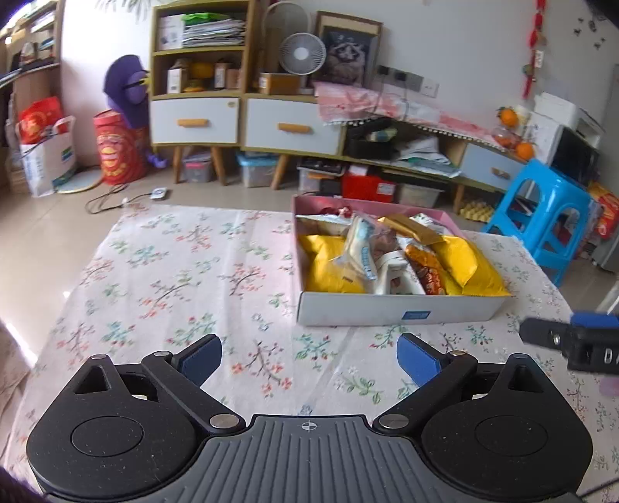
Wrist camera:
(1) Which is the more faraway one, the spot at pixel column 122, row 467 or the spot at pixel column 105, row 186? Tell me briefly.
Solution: The spot at pixel column 105, row 186, by depth.
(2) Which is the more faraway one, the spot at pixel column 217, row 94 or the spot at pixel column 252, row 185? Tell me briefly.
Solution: The spot at pixel column 252, row 185, by depth.
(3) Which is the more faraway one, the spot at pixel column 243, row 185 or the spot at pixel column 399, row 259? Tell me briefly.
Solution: The spot at pixel column 243, row 185, by depth.
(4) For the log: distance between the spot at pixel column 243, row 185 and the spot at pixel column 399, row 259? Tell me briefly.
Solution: approx 104.3cm
